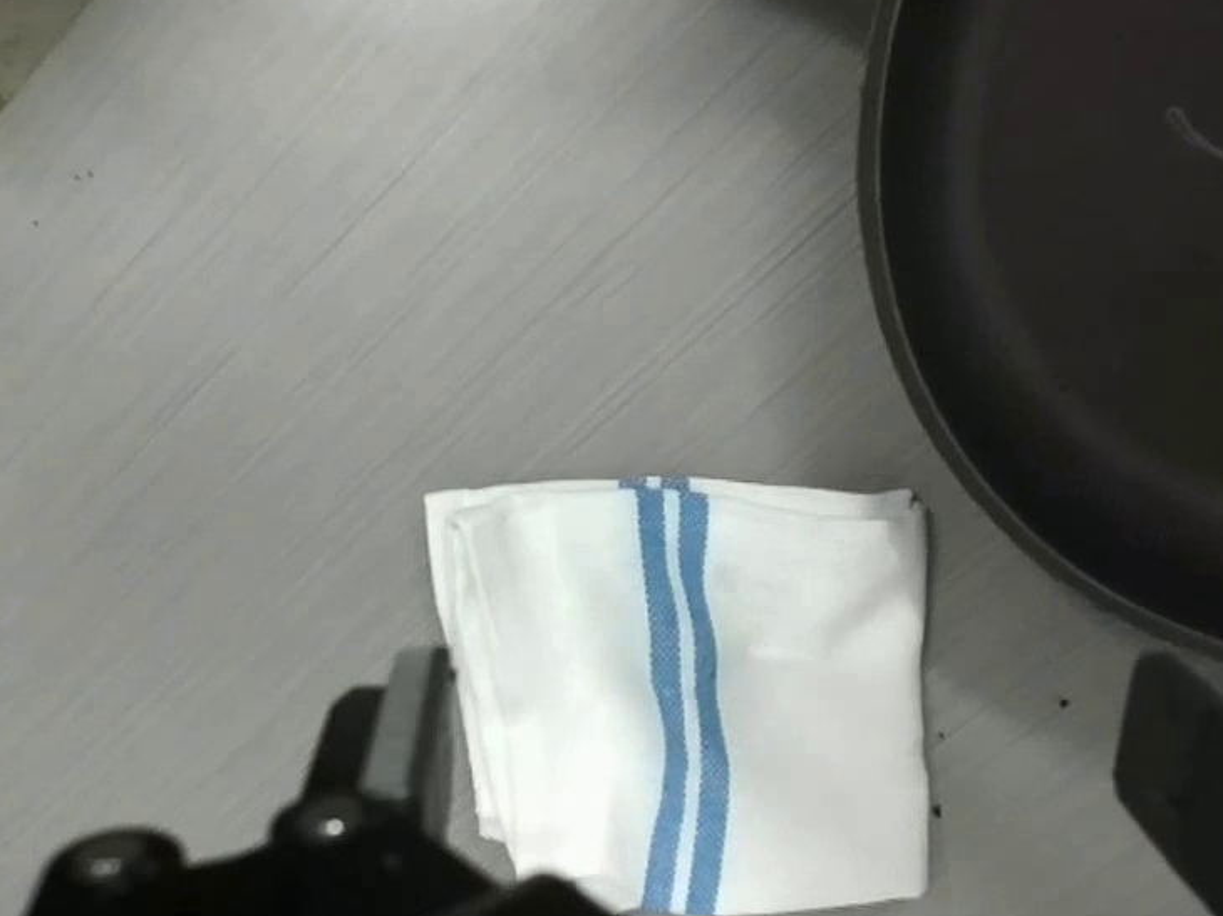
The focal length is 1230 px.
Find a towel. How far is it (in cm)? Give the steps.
Position in the image: (679, 613)
Edge pixels: (675, 477), (678, 911)
Span in the image = sqrt((678 - 675)^2 + (911 - 477)^2) = 434 px
Actual span: about 14.6 cm
Depth = focal length * actual span / span in the image = 1230 * 14.6 / 434 = 41.4 cm
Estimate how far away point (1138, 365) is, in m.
0.379
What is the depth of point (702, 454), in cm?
41.9
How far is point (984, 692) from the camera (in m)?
0.428
